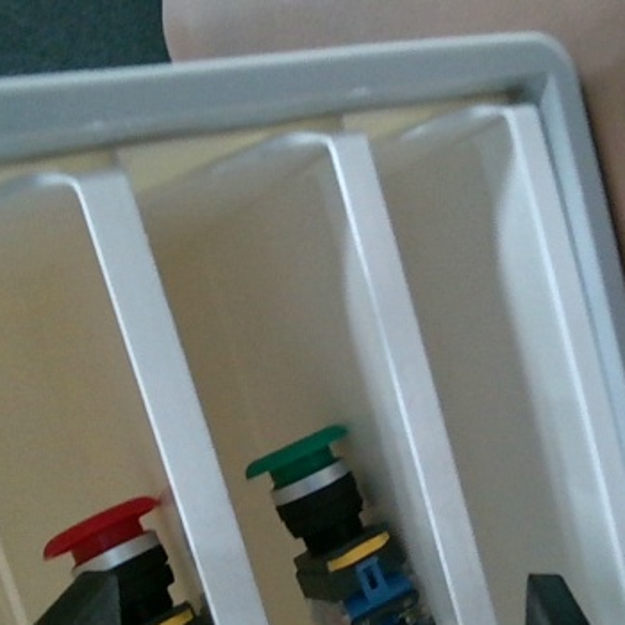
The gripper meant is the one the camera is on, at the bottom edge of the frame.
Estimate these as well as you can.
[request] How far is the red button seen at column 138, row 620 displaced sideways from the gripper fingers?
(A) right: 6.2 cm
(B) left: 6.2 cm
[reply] (B) left: 6.2 cm
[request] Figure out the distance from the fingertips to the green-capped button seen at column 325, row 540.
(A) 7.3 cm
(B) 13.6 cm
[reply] (A) 7.3 cm
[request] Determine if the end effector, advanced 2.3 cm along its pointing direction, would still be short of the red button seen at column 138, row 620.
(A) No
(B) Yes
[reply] (B) Yes
